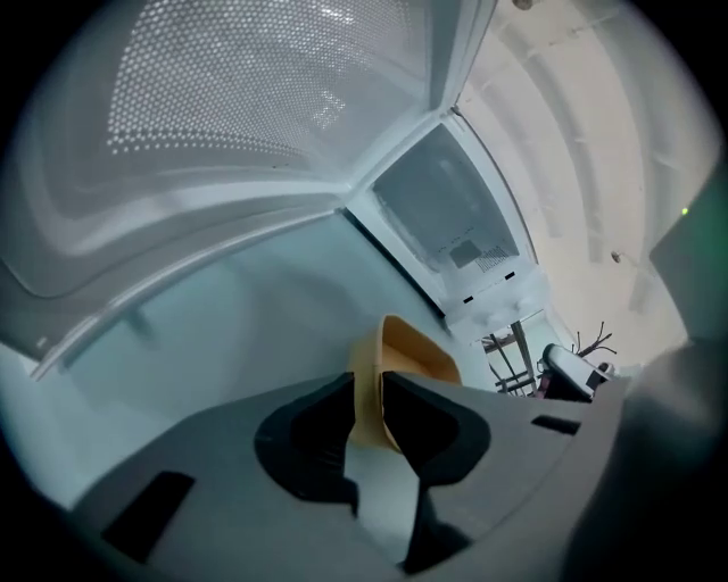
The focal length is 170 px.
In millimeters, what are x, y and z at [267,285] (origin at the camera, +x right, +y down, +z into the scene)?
(-80, -2, 129)

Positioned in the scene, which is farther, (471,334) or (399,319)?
(471,334)

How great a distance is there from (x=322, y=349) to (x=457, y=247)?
477 millimetres

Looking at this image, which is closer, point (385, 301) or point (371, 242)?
point (385, 301)

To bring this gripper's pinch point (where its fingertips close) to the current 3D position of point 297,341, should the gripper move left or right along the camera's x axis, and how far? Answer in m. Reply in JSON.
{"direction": "left", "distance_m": 0.062}

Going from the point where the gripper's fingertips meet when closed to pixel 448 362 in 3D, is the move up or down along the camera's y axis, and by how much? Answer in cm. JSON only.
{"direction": "down", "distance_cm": 3.3}

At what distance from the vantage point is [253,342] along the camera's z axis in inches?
3.92

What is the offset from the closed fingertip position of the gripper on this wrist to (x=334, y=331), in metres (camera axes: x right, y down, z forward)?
(-0.038, -0.012, 0.050)

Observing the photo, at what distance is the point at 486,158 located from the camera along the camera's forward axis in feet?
0.634

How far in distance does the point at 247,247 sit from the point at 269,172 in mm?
67

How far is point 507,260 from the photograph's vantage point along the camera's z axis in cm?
28.7

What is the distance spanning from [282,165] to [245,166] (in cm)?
3.3

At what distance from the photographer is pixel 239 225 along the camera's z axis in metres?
0.104

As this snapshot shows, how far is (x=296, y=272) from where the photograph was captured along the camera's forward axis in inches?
6.28

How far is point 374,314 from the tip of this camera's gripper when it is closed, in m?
0.115

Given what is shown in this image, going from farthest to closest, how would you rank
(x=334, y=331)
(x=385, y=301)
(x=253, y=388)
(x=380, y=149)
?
(x=385, y=301) > (x=380, y=149) > (x=334, y=331) > (x=253, y=388)

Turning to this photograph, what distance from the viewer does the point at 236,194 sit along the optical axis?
0.078 meters

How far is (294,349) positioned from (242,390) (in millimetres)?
47

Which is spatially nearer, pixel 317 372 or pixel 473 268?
pixel 317 372

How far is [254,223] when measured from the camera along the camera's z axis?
0.386 feet

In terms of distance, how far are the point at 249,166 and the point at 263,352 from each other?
0.387 ft

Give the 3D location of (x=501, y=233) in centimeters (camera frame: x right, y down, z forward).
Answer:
(28.9, -11.8, 30.4)

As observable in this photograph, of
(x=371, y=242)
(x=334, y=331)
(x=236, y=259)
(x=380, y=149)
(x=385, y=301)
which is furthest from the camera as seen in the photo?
(x=371, y=242)

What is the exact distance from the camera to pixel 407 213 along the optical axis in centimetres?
47.7

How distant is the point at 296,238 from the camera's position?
0.598 ft

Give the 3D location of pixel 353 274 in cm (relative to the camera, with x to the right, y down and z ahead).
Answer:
(-1.8, -1.9, 23.0)

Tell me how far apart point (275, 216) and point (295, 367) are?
0.127 metres
